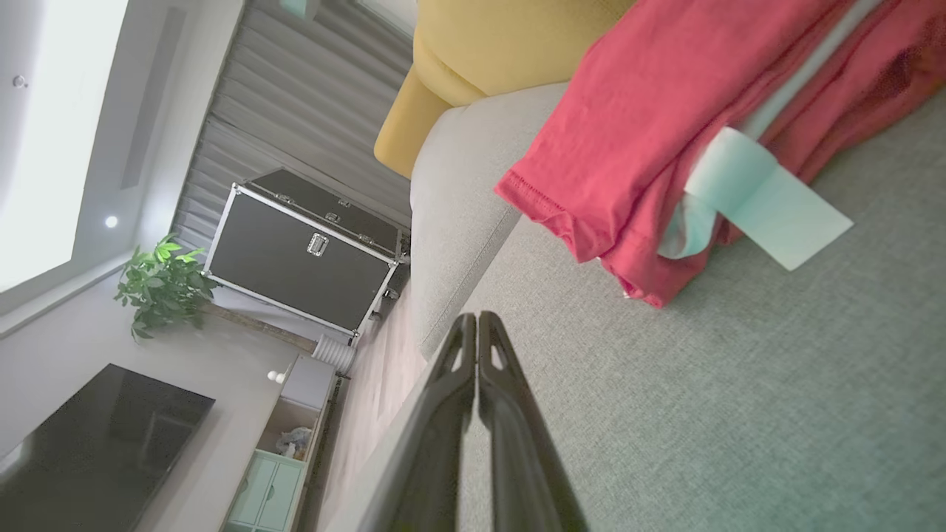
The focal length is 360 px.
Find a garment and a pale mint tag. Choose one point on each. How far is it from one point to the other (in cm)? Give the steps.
Garment: pixel (695, 60), depth: about 14.5 cm
Pale mint tag: pixel (740, 182), depth: about 13.2 cm
Offset across the image: about 5.5 cm
Depth offset = 14.5 - 13.2 = 1.3 cm
Straight-line distance = sqrt(offset across the image^2 + depth offset^2) = sqrt(5.5^2 + 1.3^2) = 5.7 cm
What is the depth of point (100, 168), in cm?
263.1
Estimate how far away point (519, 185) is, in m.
0.21
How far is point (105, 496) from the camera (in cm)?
181.0
